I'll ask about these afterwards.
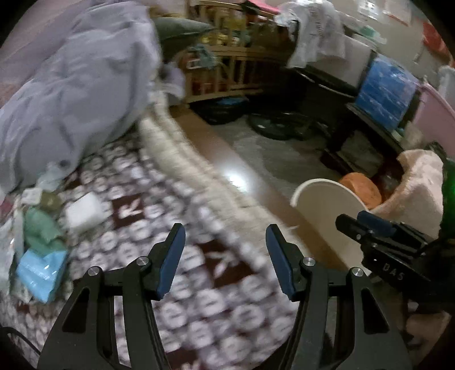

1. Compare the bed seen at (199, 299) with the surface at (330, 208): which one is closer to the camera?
the bed seen at (199, 299)
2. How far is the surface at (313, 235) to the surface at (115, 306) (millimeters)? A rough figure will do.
257 millimetres
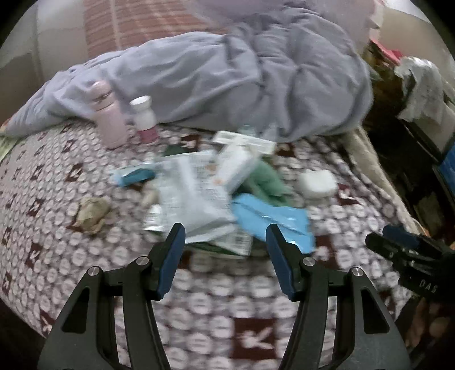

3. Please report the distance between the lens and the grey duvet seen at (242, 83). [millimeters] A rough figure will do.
279 millimetres
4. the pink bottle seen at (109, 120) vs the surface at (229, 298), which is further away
the pink bottle seen at (109, 120)
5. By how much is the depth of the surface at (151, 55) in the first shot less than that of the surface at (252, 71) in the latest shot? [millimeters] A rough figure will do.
81 millimetres
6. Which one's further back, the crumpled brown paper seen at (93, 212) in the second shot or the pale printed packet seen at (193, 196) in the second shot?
the crumpled brown paper
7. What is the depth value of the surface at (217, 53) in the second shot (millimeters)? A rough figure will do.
286 millimetres
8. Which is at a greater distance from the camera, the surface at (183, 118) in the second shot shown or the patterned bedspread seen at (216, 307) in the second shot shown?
the surface at (183, 118) in the second shot shown
